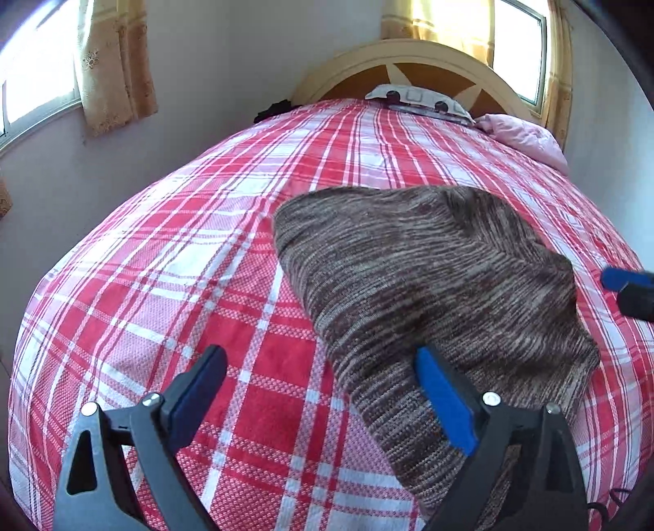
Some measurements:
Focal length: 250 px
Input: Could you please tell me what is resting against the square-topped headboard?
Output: The headboard's top is actually curved; pillows are near it.
Input: Distance between the patterned pillow at column 416, row 100 and the red-and-white plaid bedspread at column 229, row 286 please
Output: About 1.384 m.
Input: closer to camera: the brown marled knit garment at column 429, row 286 or the red-and-white plaid bedspread at column 229, row 286?
Output: The brown marled knit garment, I think.
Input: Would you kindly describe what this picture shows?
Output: A bedroom scene with a brown marled knit item lying on a plaid-covered bed, pillows near a curved headboard, curtained windows, and dark gripper jaws in the foreground.
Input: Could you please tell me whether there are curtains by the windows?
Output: Yes, there are.
Input: How far off is the patterned pillow at column 416, row 100 from whoever took this picture?
Output: Roughly 1.002 m from the viewpoint.
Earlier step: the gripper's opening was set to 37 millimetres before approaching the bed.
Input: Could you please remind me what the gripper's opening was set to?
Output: The gripper's opening was set to 37 millimetres.
